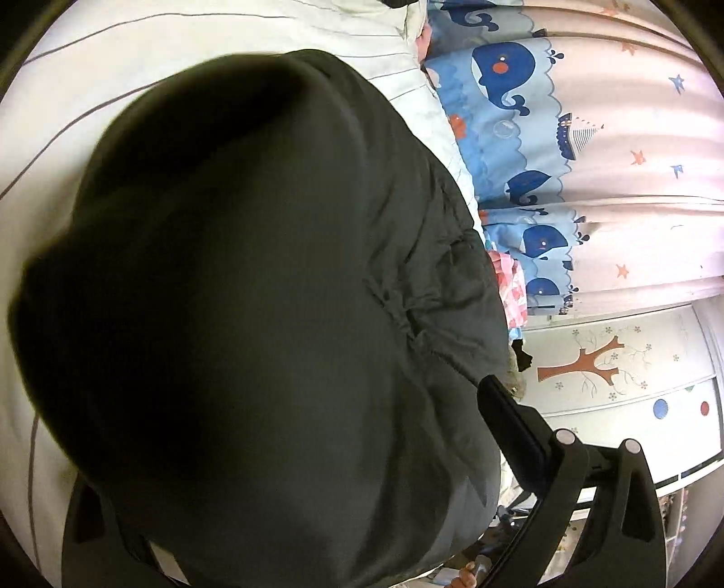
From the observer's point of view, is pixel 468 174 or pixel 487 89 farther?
pixel 468 174

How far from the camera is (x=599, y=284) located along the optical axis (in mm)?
1137

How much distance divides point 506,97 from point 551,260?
767mm

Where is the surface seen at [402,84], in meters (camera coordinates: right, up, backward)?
(0.084, 0.456, -0.447)

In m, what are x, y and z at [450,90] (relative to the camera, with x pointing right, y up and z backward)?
(0.286, 0.685, -0.675)

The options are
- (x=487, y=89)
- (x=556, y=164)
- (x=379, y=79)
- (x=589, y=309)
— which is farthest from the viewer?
(x=589, y=309)

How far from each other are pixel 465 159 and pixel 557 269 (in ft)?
2.368

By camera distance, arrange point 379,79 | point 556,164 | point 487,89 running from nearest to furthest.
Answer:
point 379,79
point 487,89
point 556,164

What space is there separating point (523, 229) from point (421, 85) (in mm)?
688

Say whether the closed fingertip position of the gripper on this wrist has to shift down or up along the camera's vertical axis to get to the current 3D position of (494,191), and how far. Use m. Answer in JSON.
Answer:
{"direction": "up", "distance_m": 0.489}

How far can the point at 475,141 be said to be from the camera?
814mm

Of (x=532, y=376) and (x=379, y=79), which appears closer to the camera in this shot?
(x=379, y=79)

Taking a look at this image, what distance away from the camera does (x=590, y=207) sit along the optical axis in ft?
2.634

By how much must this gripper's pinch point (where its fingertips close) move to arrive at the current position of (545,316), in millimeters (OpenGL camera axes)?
(1163, -47, -1368)

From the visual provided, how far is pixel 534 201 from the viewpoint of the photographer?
961 millimetres

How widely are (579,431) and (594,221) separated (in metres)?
1.241

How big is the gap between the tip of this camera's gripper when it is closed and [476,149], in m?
1.012

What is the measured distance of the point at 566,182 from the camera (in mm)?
831

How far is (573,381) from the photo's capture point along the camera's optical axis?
1.396 meters

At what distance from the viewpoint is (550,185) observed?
2.861ft

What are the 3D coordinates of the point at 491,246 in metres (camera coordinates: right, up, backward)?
(0.500, 0.221, -0.987)

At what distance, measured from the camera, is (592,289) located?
1184 millimetres

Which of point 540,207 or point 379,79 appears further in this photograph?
point 540,207

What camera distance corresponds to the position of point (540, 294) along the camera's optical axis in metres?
1.317

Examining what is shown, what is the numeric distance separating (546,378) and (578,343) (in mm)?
355

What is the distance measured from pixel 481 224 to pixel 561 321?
1.106 meters
